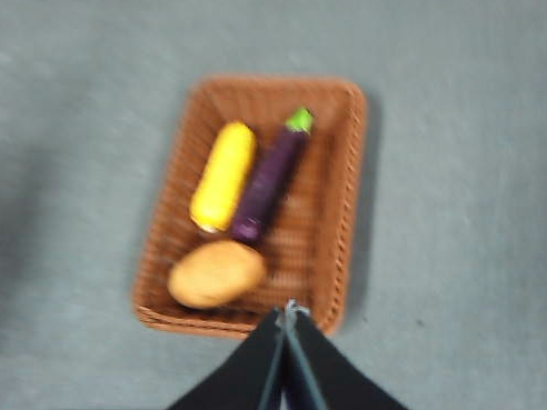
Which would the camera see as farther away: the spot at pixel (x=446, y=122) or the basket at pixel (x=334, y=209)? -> Looks like the spot at pixel (x=446, y=122).
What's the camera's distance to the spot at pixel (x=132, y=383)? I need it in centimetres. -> Its depth is about 49.2 centimetres.
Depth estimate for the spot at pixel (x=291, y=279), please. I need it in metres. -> The camera is 0.517 metres from the spot at pixel (x=291, y=279).
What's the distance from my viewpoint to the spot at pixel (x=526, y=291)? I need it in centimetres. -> 48.6 centimetres.
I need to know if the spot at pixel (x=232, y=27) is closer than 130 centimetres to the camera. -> Yes.
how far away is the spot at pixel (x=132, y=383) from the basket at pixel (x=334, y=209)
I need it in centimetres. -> 26.3 centimetres
